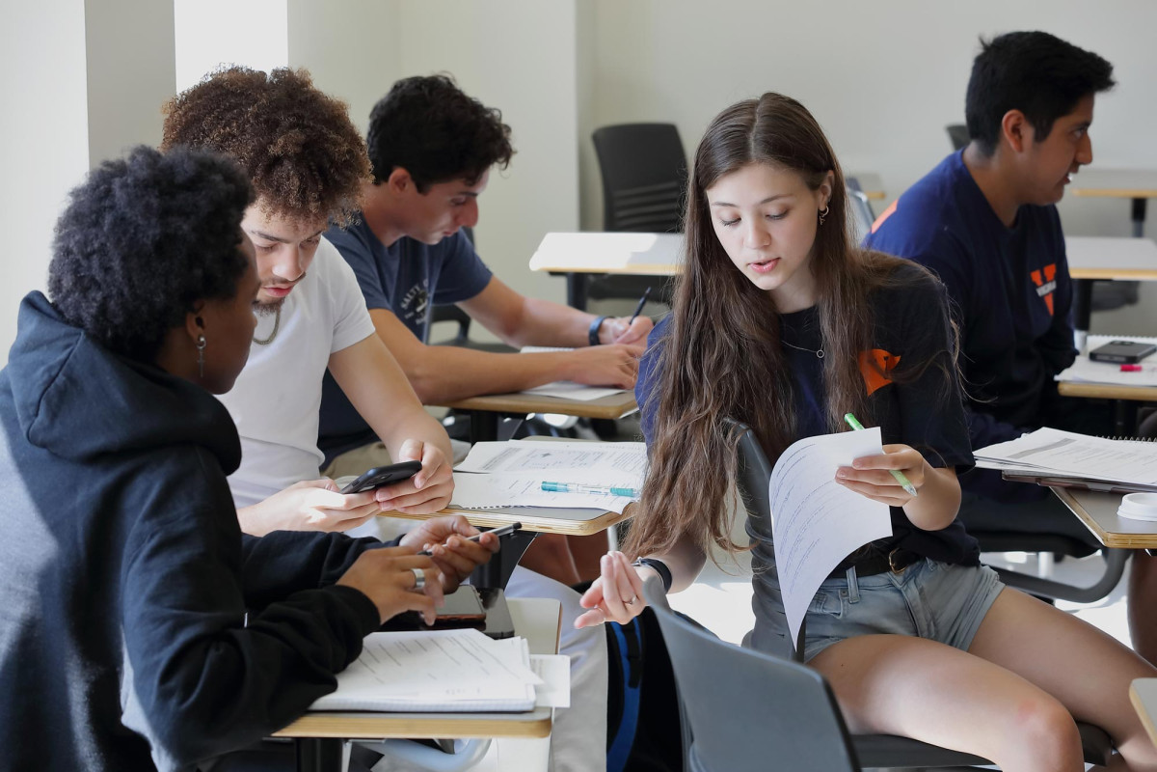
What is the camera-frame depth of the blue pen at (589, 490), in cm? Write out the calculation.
Edges: (540, 485), (639, 494)
Physical span across the line of sight ≈ 13.0 cm
Apparent span = √((639 − 540)² + (494 − 485)²) = 99 px
Focal length ≈ 2460 px
Depth = focal length × physical span ÷ apparent span = 2460 × 13.0 ÷ 99 = 323.0 cm
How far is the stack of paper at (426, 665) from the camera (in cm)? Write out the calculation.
Edges: (311, 705), (538, 703)
Physical span across the line of sight ≈ 24.0 cm
Apparent span = √((538 − 311)² + (705 − 703)²) = 227 px
Depth = focal length × physical span ÷ apparent span = 2460 × 24.0 ÷ 227 = 260.1 cm
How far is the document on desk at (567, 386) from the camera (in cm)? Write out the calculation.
Edges: (521, 350), (620, 390)
Physical span across the line of sight ≈ 16.8 cm
Apparent span = √((620 − 521)² + (390 − 350)²) = 107 px
Depth = focal length × physical span ÷ apparent span = 2460 × 16.8 ÷ 107 = 386.2 cm
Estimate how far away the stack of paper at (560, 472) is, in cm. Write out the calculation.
Edges: (453, 473), (644, 477)
Physical span across the line of sight ≈ 25.7 cm
Apparent span = √((644 − 453)² + (477 − 473)²) = 191 px
Depth = focal length × physical span ÷ apparent span = 2460 × 25.7 ÷ 191 = 331.0 cm
